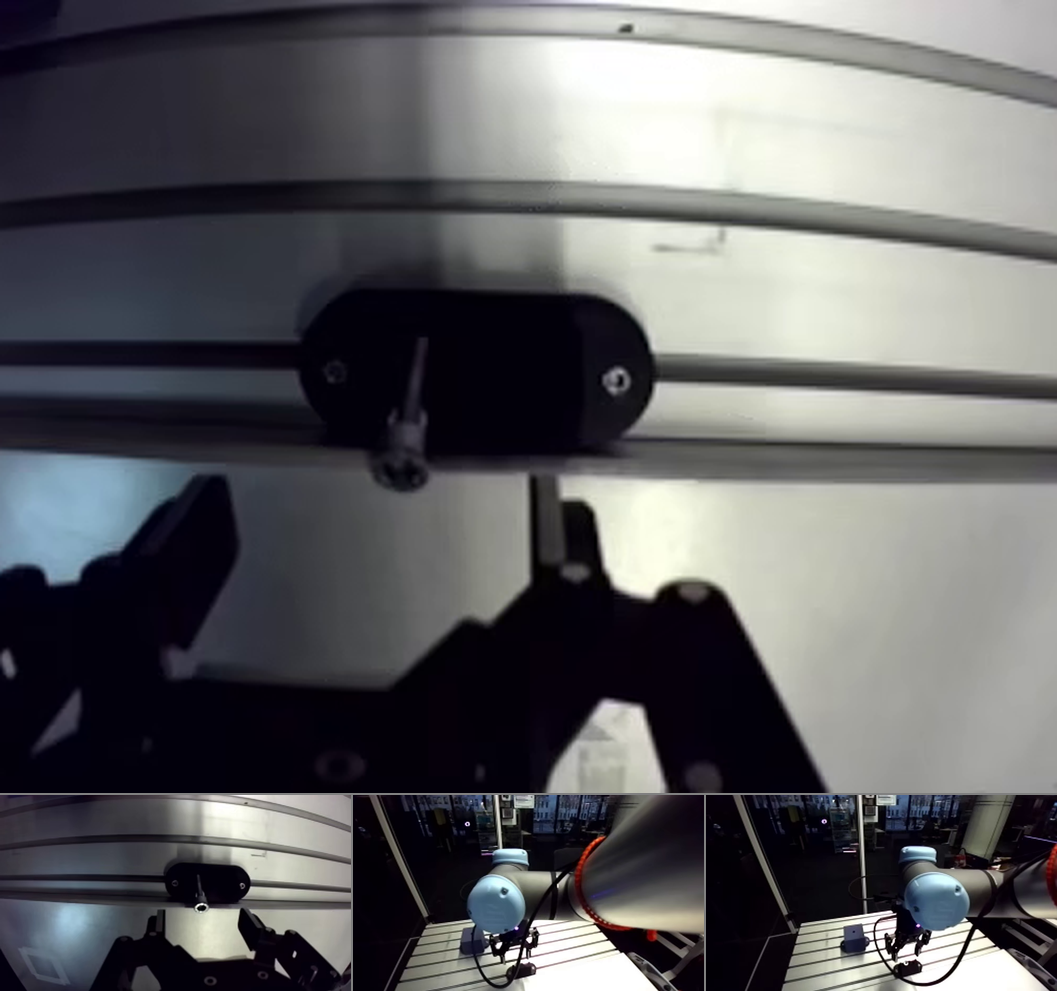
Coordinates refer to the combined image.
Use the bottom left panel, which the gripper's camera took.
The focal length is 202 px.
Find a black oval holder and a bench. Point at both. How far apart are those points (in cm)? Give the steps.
Black oval holder: pixel (227, 884), depth ~ 22.6 cm
Bench: pixel (104, 857), depth ~ 22.9 cm
Offset across the image ~ 14.8 cm
Depth offset = 22.9 - 22.6 = 0.3 cm
Total distance = sqrt(offset across the image**2 + depth offset**2) = sqrt(14.8**2 + 0.3**2) = 14.8 cm
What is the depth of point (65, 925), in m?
0.263
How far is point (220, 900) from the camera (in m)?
0.232
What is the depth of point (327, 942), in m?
0.275
